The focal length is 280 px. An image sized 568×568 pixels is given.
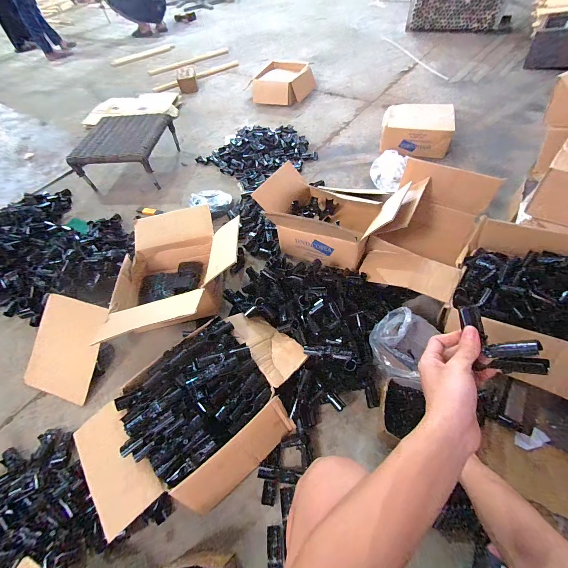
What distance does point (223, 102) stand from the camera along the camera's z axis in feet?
6.777

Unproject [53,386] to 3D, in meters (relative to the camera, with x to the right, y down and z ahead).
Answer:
(-0.732, 0.324, 0.880)

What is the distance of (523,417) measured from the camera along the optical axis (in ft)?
2.358

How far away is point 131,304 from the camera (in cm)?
99.1

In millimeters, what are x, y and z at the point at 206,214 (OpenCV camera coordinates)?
(-304, -274, 1095)

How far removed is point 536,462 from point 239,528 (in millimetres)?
735

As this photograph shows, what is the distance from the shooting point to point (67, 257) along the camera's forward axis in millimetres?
1057

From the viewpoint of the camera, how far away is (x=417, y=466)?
0.941 ft

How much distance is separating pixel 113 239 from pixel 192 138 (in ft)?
3.061

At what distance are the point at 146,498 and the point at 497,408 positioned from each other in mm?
888

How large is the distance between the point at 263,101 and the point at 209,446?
83.61 inches

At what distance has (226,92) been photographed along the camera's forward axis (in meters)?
2.156

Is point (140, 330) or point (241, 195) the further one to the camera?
point (241, 195)

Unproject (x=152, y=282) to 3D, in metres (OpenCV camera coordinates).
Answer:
(-0.518, -0.008, 1.098)

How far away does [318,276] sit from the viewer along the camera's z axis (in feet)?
2.924

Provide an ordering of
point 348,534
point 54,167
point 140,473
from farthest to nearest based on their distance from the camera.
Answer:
point 54,167 → point 140,473 → point 348,534

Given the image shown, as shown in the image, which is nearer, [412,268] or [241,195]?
[412,268]

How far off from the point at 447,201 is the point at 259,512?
114.5 cm

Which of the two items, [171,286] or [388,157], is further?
[388,157]

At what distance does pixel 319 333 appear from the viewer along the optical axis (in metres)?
0.788

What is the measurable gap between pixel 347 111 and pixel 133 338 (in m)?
1.819

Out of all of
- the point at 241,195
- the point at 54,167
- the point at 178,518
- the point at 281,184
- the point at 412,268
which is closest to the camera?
the point at 178,518

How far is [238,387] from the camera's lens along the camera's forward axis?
68.4 cm
